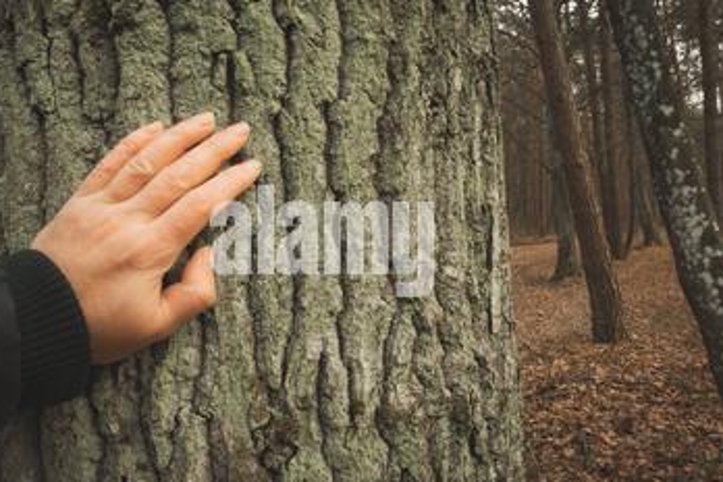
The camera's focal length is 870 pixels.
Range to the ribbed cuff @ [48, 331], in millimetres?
560
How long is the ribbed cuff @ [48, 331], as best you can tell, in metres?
0.100
